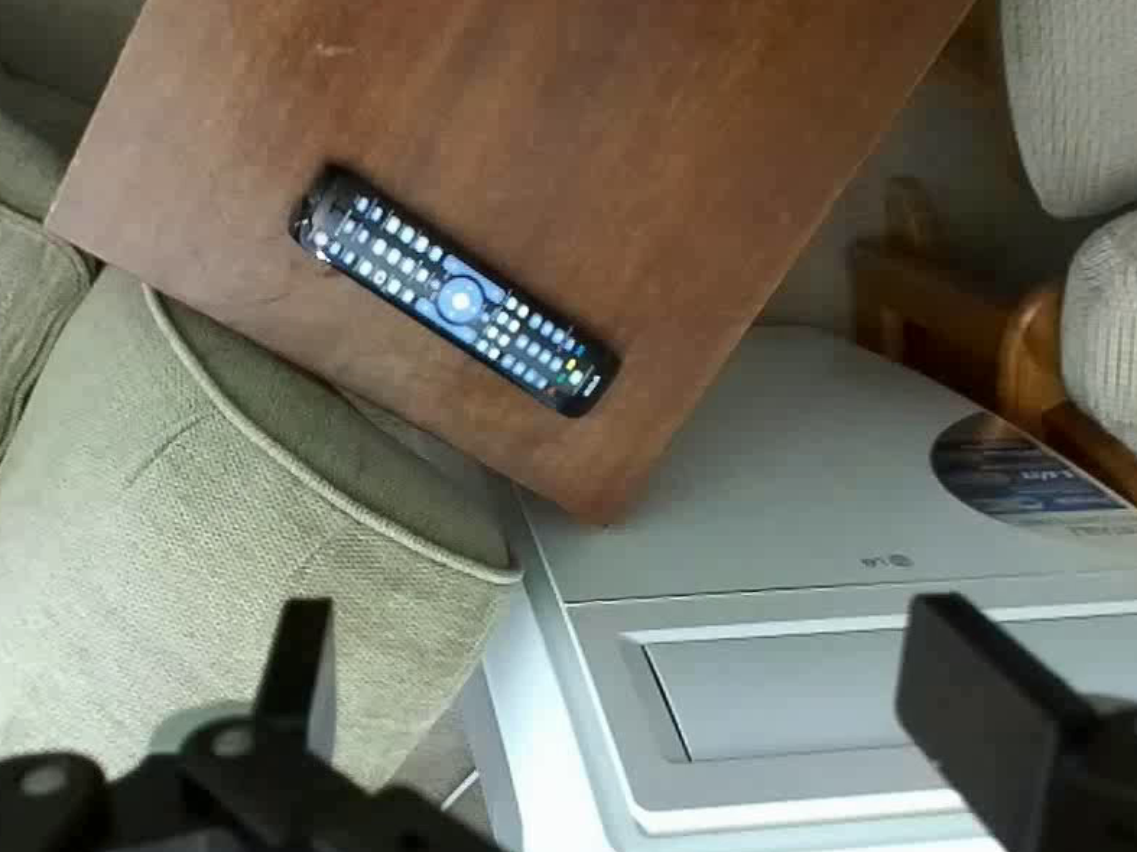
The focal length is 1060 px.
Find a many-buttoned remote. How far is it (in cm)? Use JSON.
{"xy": [356, 231], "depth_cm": 59.5}
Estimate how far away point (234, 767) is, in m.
0.110
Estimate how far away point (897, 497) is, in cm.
76.2
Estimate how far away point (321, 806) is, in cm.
9.9
